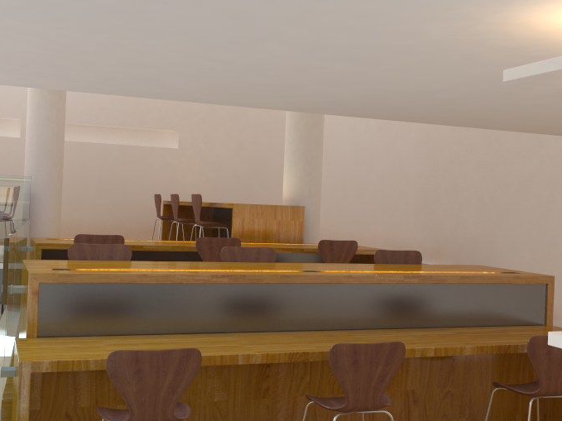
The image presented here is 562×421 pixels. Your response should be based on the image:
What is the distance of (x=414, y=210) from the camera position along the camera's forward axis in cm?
887

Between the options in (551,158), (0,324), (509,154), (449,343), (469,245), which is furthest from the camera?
(469,245)

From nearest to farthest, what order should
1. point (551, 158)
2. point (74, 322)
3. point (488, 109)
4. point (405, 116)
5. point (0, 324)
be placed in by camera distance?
point (488, 109), point (405, 116), point (0, 324), point (74, 322), point (551, 158)

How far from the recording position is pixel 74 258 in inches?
176

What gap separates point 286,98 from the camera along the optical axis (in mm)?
1766

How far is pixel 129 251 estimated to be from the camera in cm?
458

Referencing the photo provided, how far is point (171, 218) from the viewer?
9.60 m

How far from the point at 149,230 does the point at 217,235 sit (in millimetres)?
1096

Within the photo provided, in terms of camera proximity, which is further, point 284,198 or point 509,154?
point 284,198

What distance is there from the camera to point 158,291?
148 inches

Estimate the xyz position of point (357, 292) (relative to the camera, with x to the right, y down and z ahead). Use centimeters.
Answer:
(44, 47, 420)

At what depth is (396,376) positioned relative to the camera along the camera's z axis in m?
4.25

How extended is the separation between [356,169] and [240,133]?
75.9 inches

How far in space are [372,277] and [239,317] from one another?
2.67 ft

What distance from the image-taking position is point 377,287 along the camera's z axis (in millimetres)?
4242

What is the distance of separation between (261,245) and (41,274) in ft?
11.2

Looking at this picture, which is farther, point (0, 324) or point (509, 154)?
point (509, 154)

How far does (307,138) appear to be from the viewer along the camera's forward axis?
26.2 ft

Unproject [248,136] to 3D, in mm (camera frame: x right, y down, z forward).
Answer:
(-491, -1119, 11121)

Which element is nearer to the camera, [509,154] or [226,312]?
[226,312]

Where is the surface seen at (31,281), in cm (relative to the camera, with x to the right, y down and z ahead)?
(-120, 34, 352)

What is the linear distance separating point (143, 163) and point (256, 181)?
174 centimetres

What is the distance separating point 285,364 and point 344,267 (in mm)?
901
